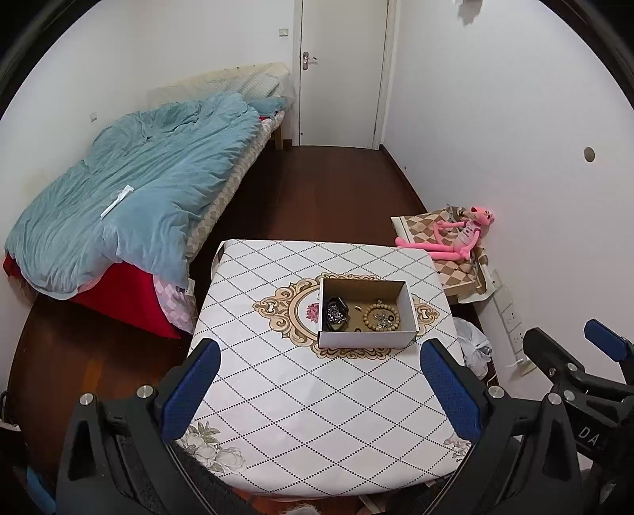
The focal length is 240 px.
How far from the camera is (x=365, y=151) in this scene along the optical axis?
92.46 inches

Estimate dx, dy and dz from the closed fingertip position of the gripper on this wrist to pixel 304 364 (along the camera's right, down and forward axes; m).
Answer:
(-0.026, 0.143, 0.299)

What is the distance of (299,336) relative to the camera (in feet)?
1.538

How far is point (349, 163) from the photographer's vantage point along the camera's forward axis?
2.100 m

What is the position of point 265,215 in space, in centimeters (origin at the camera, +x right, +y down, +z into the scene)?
(-33.2, -33.3, 147.8)

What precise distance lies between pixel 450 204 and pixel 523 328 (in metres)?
0.791

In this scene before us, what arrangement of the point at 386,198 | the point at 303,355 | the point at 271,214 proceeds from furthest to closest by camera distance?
the point at 386,198 → the point at 271,214 → the point at 303,355

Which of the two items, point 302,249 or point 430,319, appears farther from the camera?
point 302,249

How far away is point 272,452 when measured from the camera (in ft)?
1.026

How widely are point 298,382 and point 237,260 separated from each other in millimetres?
345

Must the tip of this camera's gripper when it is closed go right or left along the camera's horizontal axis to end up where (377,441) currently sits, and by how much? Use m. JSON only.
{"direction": "right", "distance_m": 0.100}

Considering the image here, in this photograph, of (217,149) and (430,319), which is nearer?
(430,319)

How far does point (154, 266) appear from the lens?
0.500 meters

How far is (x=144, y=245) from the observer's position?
18.78 inches

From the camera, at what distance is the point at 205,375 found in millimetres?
93

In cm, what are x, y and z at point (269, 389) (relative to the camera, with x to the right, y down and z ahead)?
(-8.8, 21.5, 39.2)

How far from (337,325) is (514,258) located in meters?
0.740

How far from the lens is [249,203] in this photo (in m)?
1.571

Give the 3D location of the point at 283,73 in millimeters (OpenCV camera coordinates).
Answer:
(-315, -1776, 1665)

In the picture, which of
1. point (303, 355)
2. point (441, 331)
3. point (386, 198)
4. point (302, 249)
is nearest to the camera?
point (303, 355)

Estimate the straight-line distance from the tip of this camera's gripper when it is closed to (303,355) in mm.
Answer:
338

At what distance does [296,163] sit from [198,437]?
6.977ft

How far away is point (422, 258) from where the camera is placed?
0.636 m

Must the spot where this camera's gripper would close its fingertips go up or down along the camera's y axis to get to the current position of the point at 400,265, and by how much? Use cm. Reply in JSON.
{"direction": "up", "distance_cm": 4.3}

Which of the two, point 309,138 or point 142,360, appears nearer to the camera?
point 142,360

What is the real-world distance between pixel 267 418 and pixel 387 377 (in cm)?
23.1

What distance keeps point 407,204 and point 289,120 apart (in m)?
1.498
